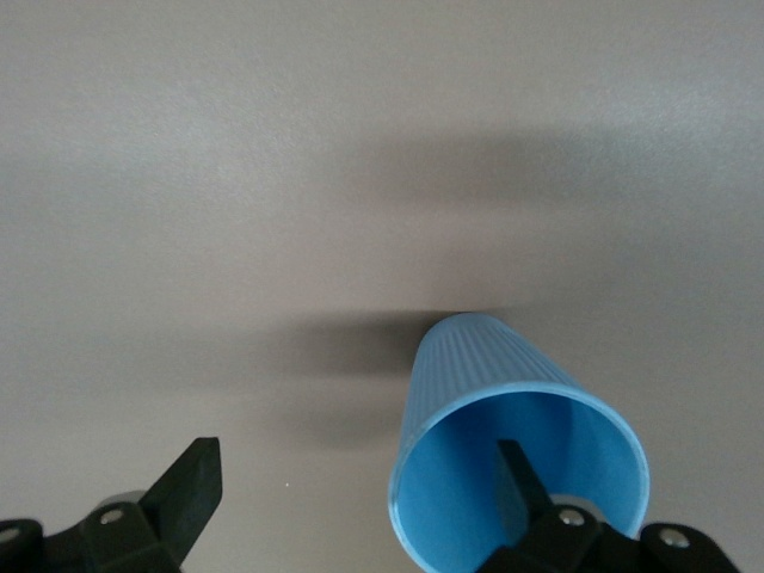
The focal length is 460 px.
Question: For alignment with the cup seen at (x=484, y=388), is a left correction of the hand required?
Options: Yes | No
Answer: No

